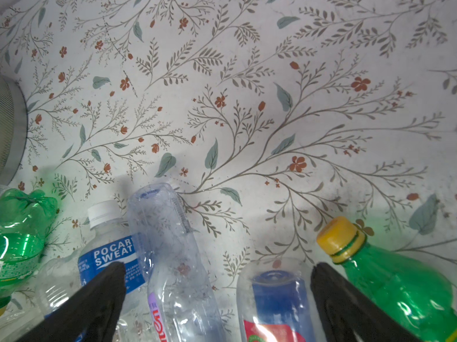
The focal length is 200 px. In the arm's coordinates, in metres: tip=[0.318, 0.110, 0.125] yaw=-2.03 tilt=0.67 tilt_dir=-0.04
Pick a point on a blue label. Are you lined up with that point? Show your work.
Blue label: pixel (111, 252)
Spot straight below the gripper: (255, 231)
Offset right in the image ≈ -0.127 m
Offset up in the image ≈ -0.016 m
Image right, in the arm's axes = (cos(yaw), sin(yaw)) = (cos(-2.03), sin(-2.03)) = (-0.443, -0.896)
Image up, in the arm's axes = (-sin(yaw), cos(yaw)) = (0.896, -0.443)
Move = offset right * image right + offset up * image up = -0.127 * (-0.443, -0.896) + (-0.016) * (0.896, -0.443) = (0.042, 0.121) m
New position = tip + move = (0.318, 0.110) + (0.042, 0.121) = (0.360, 0.231) m
Length of the move = sqrt(0.042^2 + 0.121^2) = 0.128 m
Lined up (within 0.02 m)? 0.128 >= 0.02, so no
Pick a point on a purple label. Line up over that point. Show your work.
Purple label: pixel (156, 317)
Spot straight below the gripper: (255, 231)
Offset right in the image ≈ -0.079 m
Offset up in the image ≈ -0.065 m
Image right, in the arm's axes = (cos(yaw), sin(yaw)) = (cos(-2.03), sin(-2.03)) = (-0.443, -0.896)
Image up, in the arm's axes = (-sin(yaw), cos(yaw)) = (0.896, -0.443)
Move = offset right * image right + offset up * image up = -0.079 * (-0.443, -0.896) + (-0.065) * (0.896, -0.443) = (-0.023, 0.100) m
New position = tip + move = (0.318, 0.110) + (-0.023, 0.100) = (0.295, 0.210) m
Length of the move = sqrt((-0.023)^2 + 0.100^2) = 0.103 m
Lined up already (within 0.02 m)? 0.103 >= 0.02, so no
